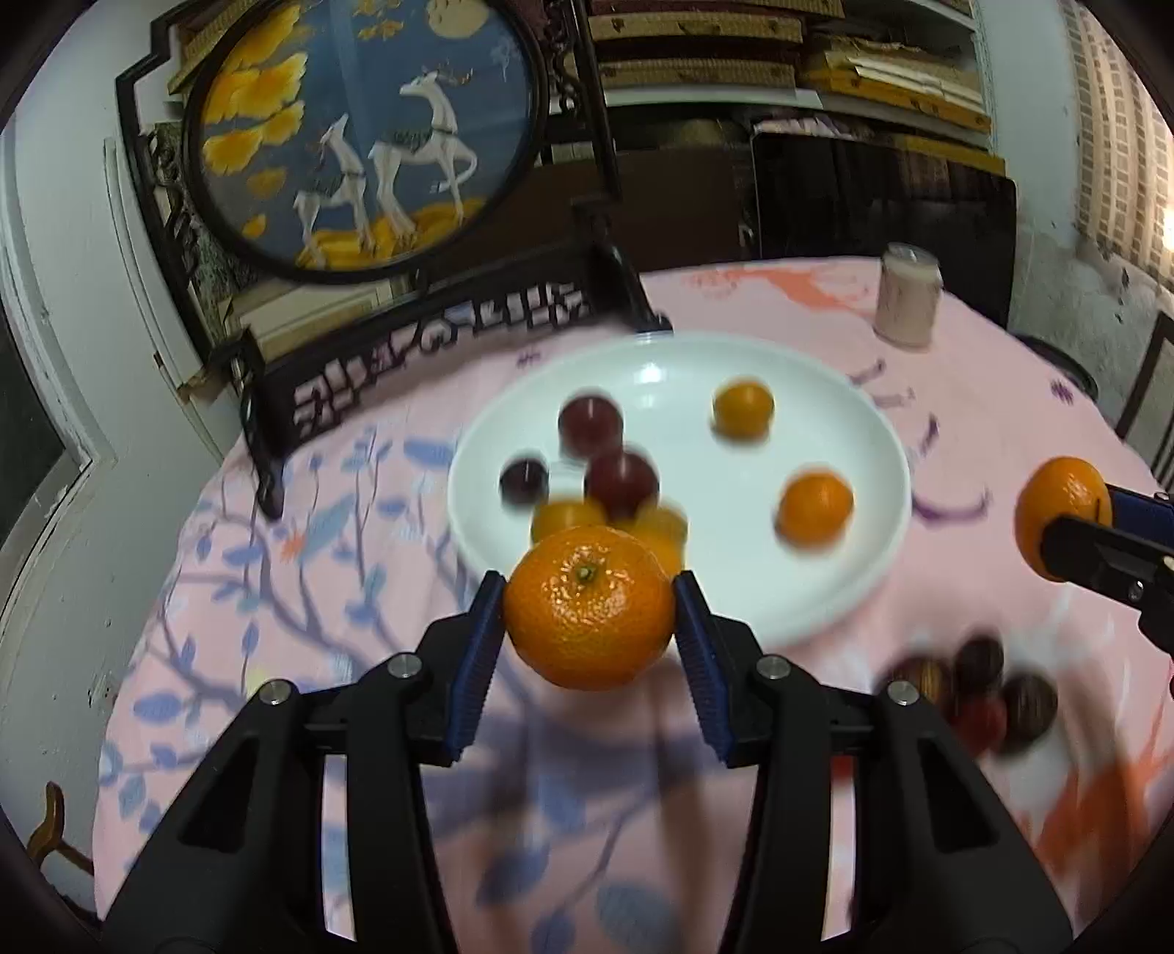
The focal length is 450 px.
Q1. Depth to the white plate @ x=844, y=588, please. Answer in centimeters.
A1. 16 centimeters.

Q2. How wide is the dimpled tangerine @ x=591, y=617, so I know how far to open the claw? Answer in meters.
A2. 0.04 meters.

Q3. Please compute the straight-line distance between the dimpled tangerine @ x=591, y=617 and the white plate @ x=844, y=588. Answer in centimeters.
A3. 12 centimeters.

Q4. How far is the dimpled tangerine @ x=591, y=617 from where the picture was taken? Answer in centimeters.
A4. 10 centimeters.

